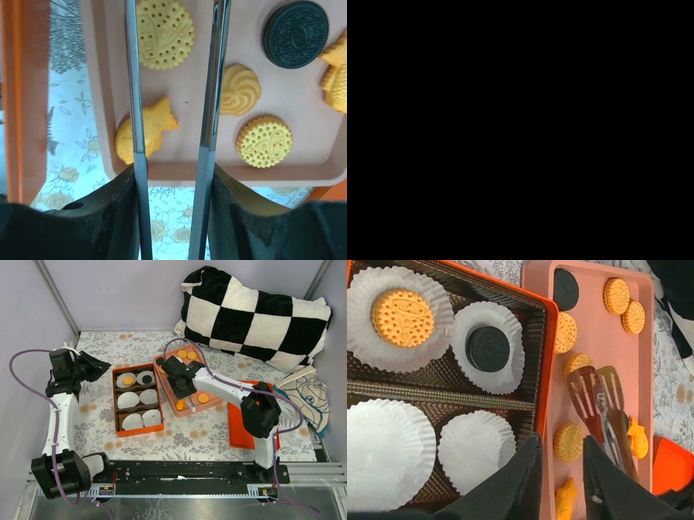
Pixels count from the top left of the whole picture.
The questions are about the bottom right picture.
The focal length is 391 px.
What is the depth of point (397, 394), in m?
0.311
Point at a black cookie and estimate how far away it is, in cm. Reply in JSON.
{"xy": [488, 349], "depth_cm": 38.3}
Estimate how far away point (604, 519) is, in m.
0.082
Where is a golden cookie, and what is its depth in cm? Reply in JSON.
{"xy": [401, 317], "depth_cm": 31.7}
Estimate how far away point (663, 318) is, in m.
0.677
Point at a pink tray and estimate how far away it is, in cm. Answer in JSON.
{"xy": [609, 349], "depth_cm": 53.7}
